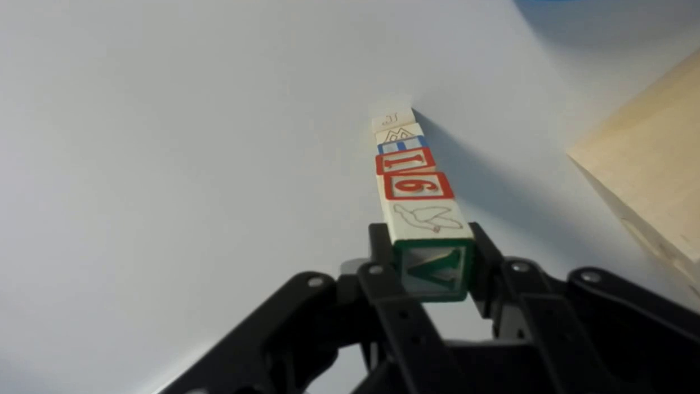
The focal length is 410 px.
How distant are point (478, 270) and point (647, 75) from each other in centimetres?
25.3

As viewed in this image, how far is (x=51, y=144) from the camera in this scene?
1.066 ft

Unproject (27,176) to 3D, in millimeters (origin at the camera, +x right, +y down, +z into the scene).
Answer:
(-262, -17, 339)

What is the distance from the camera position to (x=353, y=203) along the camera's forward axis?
0.348 meters

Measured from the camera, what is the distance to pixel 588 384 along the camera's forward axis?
0.073 meters

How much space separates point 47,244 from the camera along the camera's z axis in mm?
372

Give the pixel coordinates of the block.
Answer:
[434,270]

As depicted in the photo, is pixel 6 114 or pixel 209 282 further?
pixel 209 282

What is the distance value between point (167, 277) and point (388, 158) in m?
0.272

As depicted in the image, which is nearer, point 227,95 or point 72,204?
point 227,95

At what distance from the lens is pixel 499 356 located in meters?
0.092

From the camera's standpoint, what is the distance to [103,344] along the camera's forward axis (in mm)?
435

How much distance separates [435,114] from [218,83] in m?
0.161

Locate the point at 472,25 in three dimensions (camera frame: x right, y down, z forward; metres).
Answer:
(0.083, -0.116, 0.280)

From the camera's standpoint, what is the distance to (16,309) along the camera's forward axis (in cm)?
41.1

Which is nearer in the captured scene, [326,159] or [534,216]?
[326,159]

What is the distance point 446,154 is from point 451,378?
267 millimetres

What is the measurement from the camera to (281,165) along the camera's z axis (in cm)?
33.2
